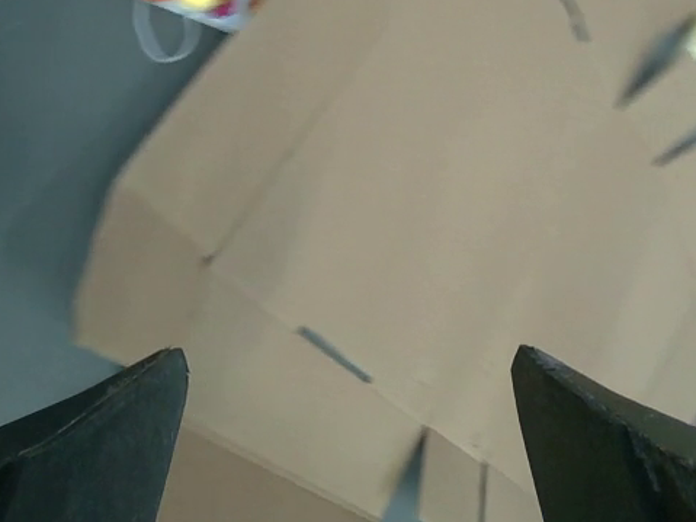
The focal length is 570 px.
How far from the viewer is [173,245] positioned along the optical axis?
0.237m

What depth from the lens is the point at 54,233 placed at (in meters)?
0.210

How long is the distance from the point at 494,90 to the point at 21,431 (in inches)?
12.05

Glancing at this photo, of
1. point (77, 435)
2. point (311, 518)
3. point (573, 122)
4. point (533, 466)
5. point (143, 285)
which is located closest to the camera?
point (77, 435)

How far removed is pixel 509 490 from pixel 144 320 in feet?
1.039

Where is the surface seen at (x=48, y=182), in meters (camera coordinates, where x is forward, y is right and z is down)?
(0.205, -0.109, -0.029)

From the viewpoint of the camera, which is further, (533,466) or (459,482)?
(459,482)

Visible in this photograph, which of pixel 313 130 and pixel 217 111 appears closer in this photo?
pixel 217 111

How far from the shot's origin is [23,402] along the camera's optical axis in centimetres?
21.5

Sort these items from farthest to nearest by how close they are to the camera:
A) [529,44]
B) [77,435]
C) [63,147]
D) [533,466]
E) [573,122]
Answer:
[573,122] > [529,44] > [63,147] > [533,466] > [77,435]

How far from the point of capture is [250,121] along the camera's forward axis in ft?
0.807

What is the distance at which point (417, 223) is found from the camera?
316mm

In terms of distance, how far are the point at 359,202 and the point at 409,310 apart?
7.5 cm

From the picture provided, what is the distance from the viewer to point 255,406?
277mm

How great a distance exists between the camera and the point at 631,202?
44.6 centimetres

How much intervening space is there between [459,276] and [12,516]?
29.6cm

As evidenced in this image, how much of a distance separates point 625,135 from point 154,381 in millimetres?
405

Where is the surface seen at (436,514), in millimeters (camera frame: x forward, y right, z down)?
(360, 57, 163)

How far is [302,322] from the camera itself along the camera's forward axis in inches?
11.20

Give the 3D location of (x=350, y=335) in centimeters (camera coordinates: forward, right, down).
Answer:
(30.5, 0.1, 4.0)

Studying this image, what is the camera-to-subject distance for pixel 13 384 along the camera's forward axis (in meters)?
0.212

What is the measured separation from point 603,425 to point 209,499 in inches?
7.44

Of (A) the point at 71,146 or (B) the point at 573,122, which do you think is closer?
(A) the point at 71,146
